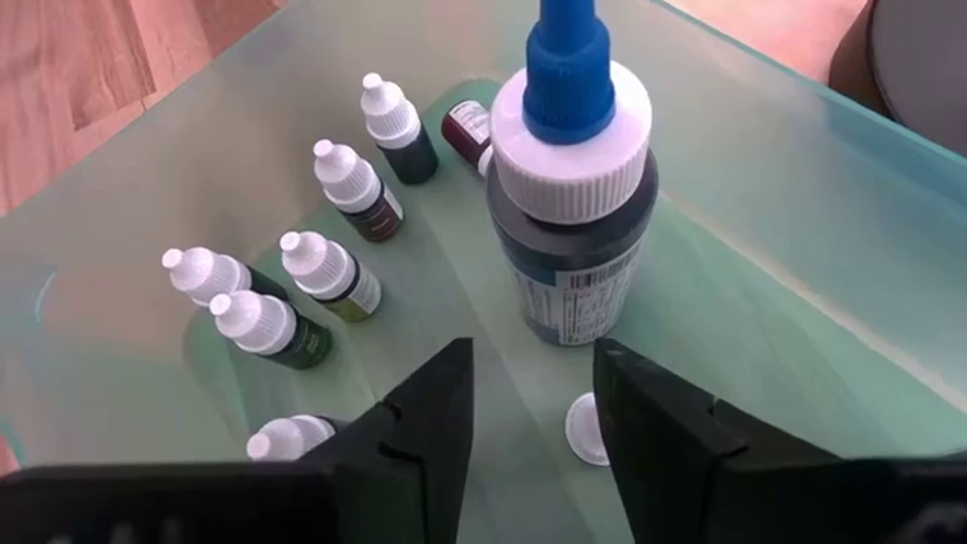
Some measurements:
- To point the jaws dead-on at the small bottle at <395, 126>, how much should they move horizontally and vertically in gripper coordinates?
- left 4.4 centimeters; up 4.4 centimeters
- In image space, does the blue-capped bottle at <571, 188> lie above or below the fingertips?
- above
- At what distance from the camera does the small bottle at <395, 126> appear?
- about 16.6 centimeters
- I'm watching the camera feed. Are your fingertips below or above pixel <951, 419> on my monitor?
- above
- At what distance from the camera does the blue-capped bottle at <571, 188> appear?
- about 7.9 centimeters
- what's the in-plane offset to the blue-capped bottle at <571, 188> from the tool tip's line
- right 0.2 centimeters; up 4.1 centimeters
